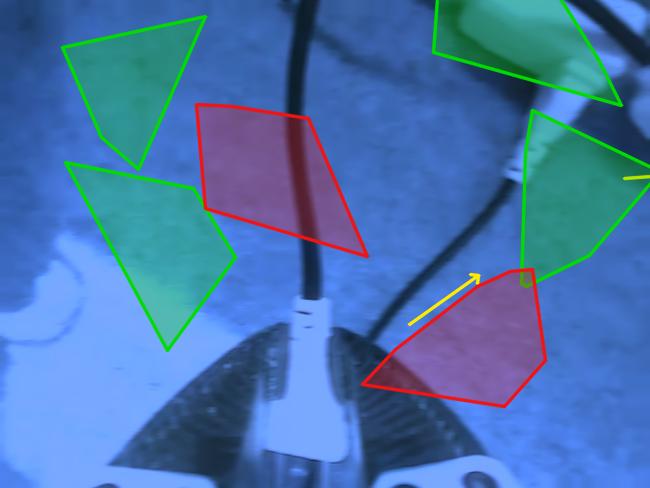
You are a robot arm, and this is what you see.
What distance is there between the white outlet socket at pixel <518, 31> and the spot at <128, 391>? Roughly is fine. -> Roughly 17 cm.
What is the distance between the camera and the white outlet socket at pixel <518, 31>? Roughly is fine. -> I'd estimate 14 cm.
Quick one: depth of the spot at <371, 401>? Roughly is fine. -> 10 cm from the camera.
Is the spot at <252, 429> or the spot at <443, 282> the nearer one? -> Pretty sure it's the spot at <252, 429>.
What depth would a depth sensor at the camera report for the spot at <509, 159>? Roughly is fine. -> Its depth is about 16 cm.
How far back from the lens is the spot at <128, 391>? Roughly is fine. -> Looks like 16 cm.
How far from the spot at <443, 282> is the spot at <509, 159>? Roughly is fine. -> My estimate is 5 cm.
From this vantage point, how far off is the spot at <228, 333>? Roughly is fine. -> Looks like 16 cm.
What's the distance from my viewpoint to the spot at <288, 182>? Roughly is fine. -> About 16 cm from the camera.
